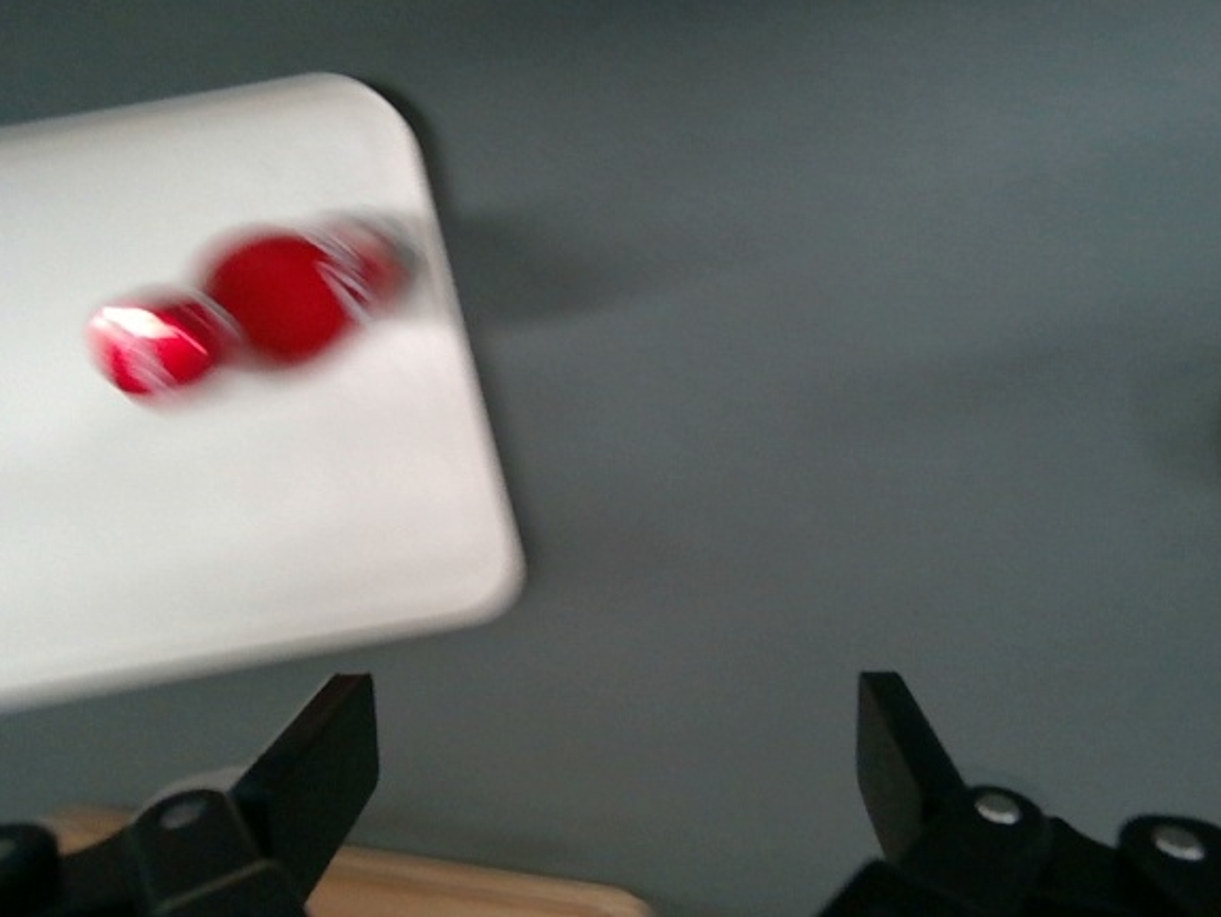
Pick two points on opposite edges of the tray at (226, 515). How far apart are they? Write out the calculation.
Real size ~ 27.7 cm
Opposite edges: (146, 105), (251, 663)
Apparent size = sqrt((251 - 146)**2 + (663 - 105)**2) = 568 px
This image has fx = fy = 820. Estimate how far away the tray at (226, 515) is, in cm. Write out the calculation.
Distance from the camera = focal length * real size / apparent size = 820 * 27.7 / 568 = 40.0 cm
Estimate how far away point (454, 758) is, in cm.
45.6
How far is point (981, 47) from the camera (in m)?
0.370
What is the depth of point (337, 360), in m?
0.385
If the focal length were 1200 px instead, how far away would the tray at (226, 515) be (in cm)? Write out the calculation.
Distance from the camera = focal length * real size / apparent size = 1200 * 27.7 / 568 = 58.5 cm
